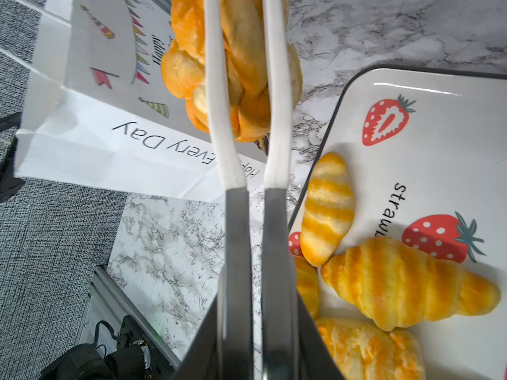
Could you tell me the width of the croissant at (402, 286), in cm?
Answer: 7.1 cm
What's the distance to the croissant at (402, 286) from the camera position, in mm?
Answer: 209 mm
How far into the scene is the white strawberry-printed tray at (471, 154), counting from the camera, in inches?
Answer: 9.2 in
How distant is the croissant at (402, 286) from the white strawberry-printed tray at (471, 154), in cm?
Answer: 14.4 cm
